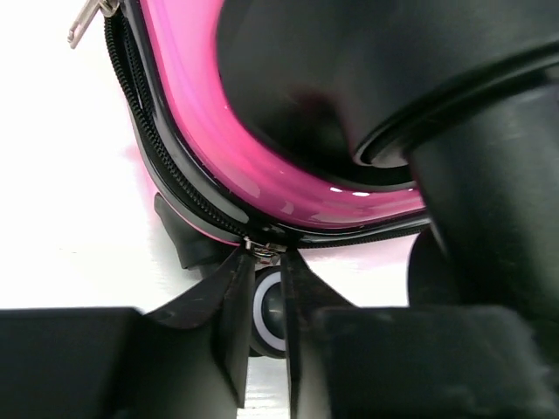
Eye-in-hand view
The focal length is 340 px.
In the real scene, pixel x=224, y=328 and pixel x=57, y=280 are separated by 171 mm, point to point.
Pixel x=23, y=182 lies at roughly 202 mm from the camera.
Between pixel x=411, y=405 and pixel x=151, y=140, the nearer to the camera turns out to be pixel x=411, y=405.
